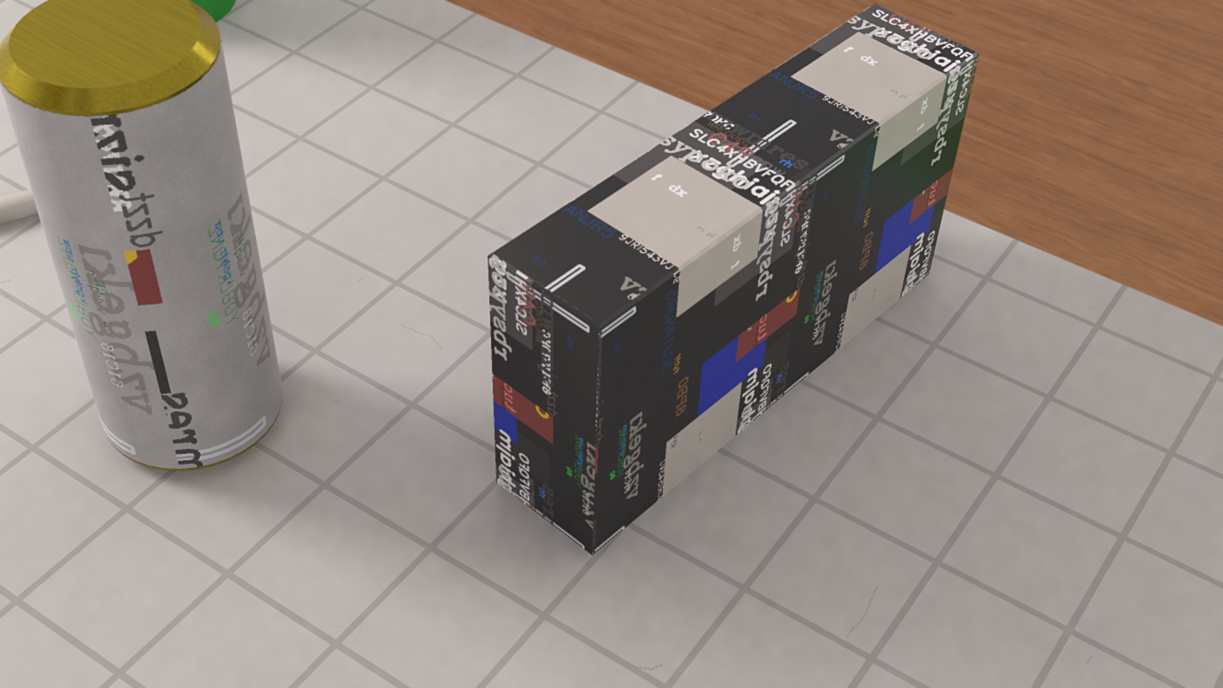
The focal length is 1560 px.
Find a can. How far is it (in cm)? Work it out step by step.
Location: (148, 222)
Edges: (49, 247), (251, 212)
Apparent size = √((251 - 49)² + (247 - 212)²) = 205 px
Real size ≈ 5.1 cm
Distance = focal length · real size / apparent size = 1560 · 5.1 / 205 = 38.8 cm
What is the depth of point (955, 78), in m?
0.456
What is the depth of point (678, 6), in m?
2.154
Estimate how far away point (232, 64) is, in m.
0.599
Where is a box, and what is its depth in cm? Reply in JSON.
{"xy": [719, 271], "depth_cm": 40.4}
